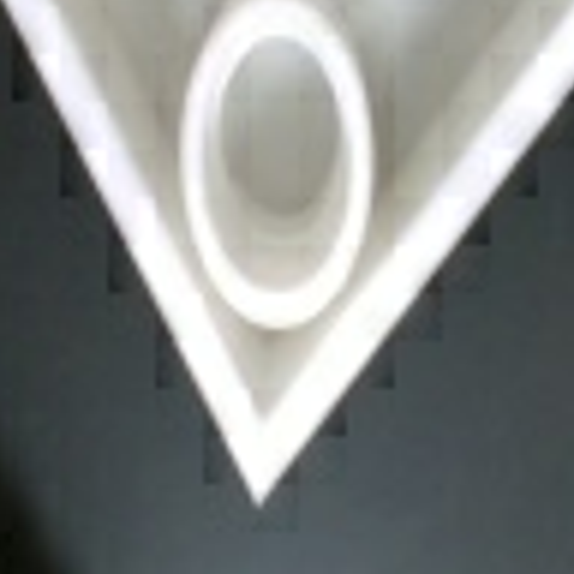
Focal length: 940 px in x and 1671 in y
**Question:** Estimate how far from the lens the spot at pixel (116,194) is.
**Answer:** ~160mm

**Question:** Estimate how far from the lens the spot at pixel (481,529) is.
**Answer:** ~199mm

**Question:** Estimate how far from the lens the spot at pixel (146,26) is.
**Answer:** ~184mm

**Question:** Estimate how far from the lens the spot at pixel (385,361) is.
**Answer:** ~194mm

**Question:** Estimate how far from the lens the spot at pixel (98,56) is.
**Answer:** ~168mm

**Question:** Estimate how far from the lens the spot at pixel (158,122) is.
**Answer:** ~186mm

